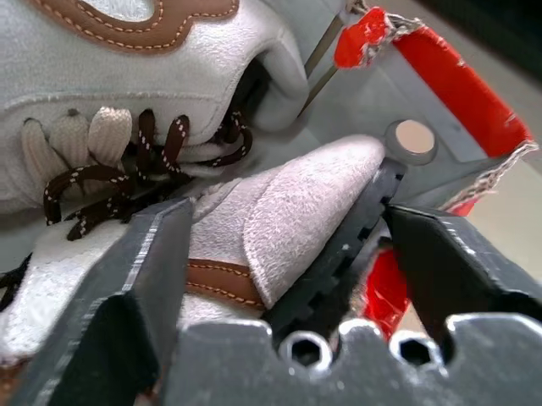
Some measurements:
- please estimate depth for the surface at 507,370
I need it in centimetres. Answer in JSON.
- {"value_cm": 4.9}
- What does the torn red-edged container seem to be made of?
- It seems to be made of cardboard.
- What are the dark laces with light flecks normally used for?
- They are normally used to fasten a shoe snugly on a foot.
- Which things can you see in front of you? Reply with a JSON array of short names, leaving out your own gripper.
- ["light grey shoes with brown trim", "dark speckled shoelaces", "torn red and grey box", "small round disc"]
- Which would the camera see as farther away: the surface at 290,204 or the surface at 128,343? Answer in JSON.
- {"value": "surface at 290,204"}
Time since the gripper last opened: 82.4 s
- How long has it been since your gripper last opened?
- It has been 82.4 s since my gripper last opened.
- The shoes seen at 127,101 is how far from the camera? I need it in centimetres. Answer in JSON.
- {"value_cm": 10.0}
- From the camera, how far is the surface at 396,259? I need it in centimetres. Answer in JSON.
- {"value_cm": 10.3}
